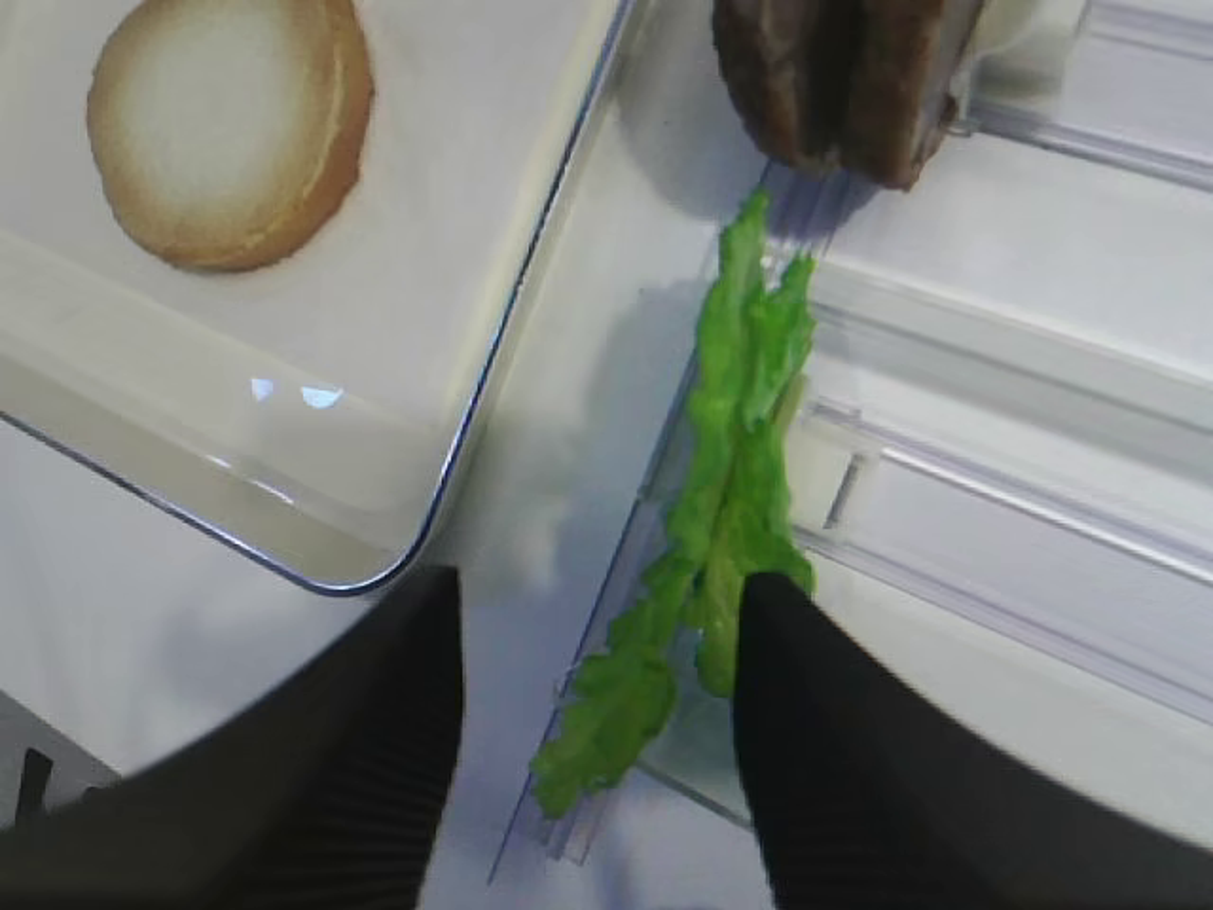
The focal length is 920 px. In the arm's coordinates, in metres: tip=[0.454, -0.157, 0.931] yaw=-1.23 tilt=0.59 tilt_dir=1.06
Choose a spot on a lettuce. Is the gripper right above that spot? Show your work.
Lettuce: at (730, 497)
Going straight down, the gripper lands at: (798, 553)
Gap right in the picture ≈ 0.009 m, after correcting for the viewing angle (in raw pixels, the point is left of the landing spot)
Gap up in the picture ≈ 0.015 m
Picture right, in the arm's axes = (cos(yaw), sin(yaw)) = (cos(-1.23), sin(-1.23)) = (0.334, -0.942)
Picture up, in the arm's axes = (-sin(yaw), cos(yaw)) = (0.942, 0.334)
Move = gap right · picture right + gap up · picture up = 0.009 · (0.334, -0.942) + 0.015 · (0.942, 0.334) = (0.017, -0.003) m
New position = tip + move = (0.454, -0.157) + (0.017, -0.003) = (0.471, -0.160) m
Distance to move = √(0.017² + (-0.003)²) = 0.017 m
Lined up (within 0.02 m)? 0.017 < 0.02, so yes
